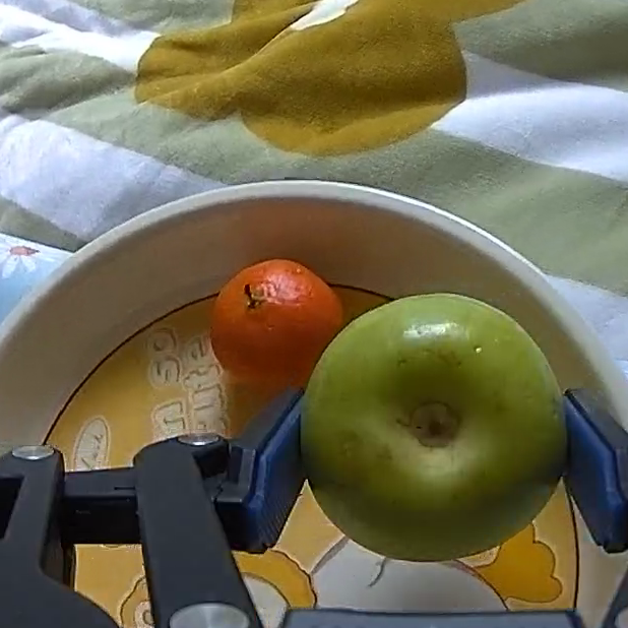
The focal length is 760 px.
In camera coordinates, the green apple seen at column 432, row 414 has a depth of 11.5 centimetres.
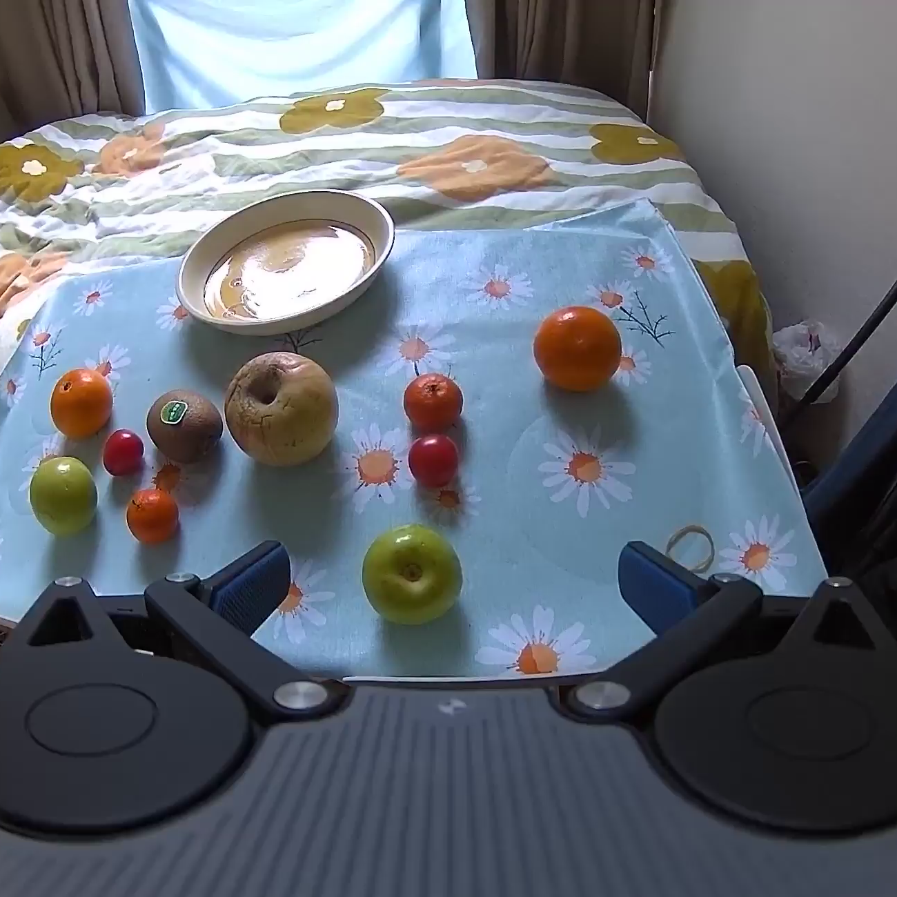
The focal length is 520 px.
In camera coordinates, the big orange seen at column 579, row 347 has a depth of 32.4 centimetres.
